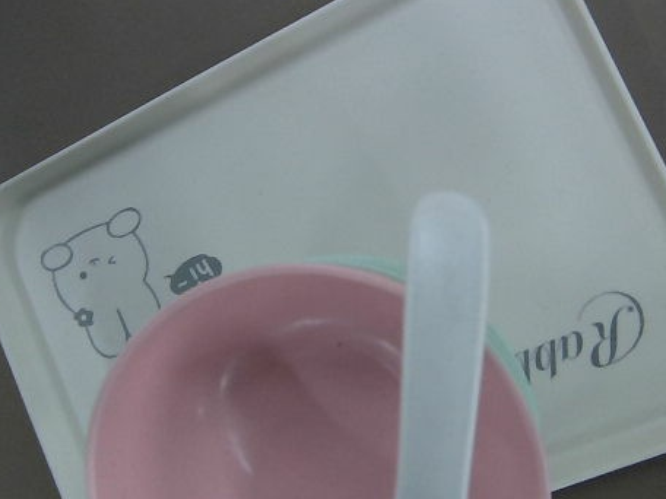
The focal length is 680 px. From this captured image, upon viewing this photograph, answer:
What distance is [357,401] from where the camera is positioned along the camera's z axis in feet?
0.799

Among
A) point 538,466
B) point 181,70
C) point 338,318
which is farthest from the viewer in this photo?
point 181,70

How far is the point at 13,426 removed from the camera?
346 millimetres

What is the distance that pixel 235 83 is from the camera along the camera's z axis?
1.007 feet

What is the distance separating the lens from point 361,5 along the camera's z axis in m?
0.289

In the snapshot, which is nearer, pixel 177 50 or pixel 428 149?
pixel 428 149

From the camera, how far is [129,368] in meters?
0.210

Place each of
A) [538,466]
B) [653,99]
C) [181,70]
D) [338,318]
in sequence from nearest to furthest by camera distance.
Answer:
1. [538,466]
2. [338,318]
3. [653,99]
4. [181,70]

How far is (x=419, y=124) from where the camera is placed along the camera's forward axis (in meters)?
0.285

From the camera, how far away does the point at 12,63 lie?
34.0 cm

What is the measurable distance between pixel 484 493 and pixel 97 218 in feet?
0.722

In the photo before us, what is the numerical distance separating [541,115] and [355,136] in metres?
0.078

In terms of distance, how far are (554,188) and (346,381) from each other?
115 millimetres

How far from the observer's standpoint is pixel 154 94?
0.320 meters

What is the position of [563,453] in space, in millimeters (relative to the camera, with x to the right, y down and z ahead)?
(93, 82, 273)

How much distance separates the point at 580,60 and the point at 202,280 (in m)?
0.190

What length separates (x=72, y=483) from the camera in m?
0.336

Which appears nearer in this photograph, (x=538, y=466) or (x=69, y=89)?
(x=538, y=466)

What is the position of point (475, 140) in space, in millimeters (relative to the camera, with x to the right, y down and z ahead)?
(59, -45, 279)

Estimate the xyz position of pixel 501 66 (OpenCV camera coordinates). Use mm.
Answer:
(70, -76, 276)

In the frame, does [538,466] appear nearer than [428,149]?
Yes

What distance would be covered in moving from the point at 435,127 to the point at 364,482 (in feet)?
0.474

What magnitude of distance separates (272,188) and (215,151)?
0.033 metres
